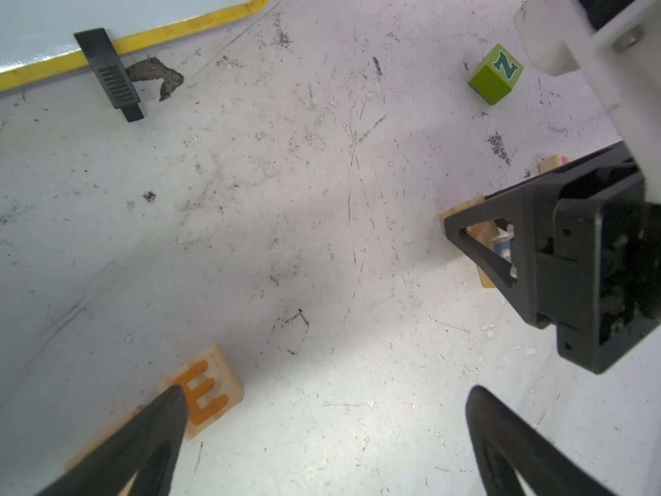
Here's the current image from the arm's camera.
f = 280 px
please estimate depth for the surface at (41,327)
From where the picture was taken, the surface at (41,327) is about 13.8 cm away.
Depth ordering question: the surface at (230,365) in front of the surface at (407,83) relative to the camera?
Yes.
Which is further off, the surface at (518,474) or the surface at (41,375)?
From the camera's viewpoint, the farther of the surface at (518,474) and the surface at (41,375) is the surface at (41,375).
